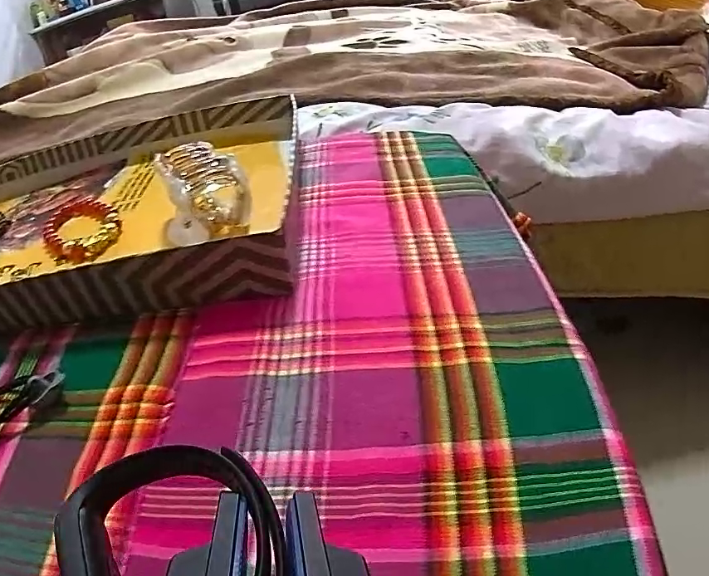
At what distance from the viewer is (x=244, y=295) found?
0.24 m

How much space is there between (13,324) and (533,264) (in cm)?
27.7

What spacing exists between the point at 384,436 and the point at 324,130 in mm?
456

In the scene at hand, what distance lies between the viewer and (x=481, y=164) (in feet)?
1.84

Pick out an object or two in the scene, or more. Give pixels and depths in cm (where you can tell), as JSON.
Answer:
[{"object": "tray", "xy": [98, 296], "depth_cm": 22.7}, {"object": "black hoop band", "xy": [98, 496]}, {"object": "brown blanket", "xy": [348, 46]}]

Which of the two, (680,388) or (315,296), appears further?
(680,388)

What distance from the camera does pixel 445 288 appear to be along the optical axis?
236mm

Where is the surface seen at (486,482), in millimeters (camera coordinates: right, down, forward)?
(45, 61, 154)

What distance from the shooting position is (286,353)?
0.684 ft

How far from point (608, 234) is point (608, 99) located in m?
0.24

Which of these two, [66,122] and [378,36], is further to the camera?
[378,36]

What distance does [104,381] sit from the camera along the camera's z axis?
0.20 metres

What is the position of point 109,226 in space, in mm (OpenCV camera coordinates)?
(-151, -43, 294)

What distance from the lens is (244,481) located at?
0.12 m

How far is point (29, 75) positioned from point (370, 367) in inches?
45.68

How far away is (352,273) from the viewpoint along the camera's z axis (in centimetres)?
25.0

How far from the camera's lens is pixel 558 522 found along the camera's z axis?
140 millimetres

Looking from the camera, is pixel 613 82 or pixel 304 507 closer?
pixel 304 507
